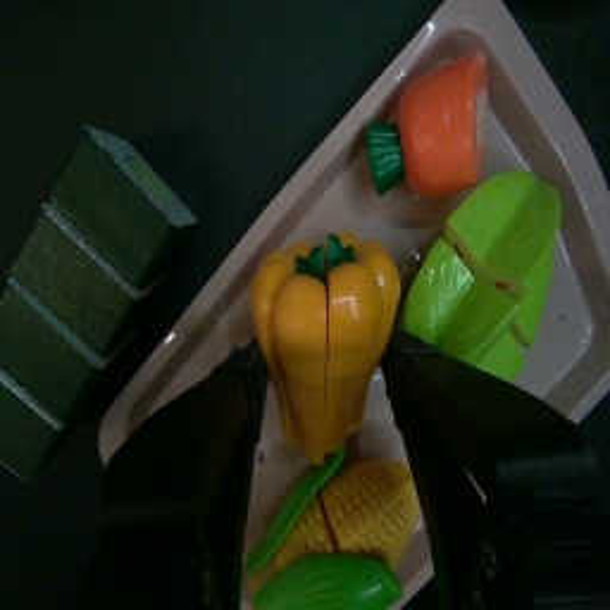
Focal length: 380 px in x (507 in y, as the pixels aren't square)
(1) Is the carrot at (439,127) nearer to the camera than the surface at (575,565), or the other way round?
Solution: The surface at (575,565).
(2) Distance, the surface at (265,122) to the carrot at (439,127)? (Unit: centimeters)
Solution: 6.4 centimetres.
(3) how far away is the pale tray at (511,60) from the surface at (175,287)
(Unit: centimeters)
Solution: 14.4 centimetres.
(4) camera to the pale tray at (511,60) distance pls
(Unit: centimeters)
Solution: 13.8 centimetres.
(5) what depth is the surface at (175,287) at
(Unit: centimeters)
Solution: 14.8 centimetres.
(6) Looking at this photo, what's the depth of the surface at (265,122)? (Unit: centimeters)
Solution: 14.4 centimetres.
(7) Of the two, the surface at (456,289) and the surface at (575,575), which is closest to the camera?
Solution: The surface at (575,575).
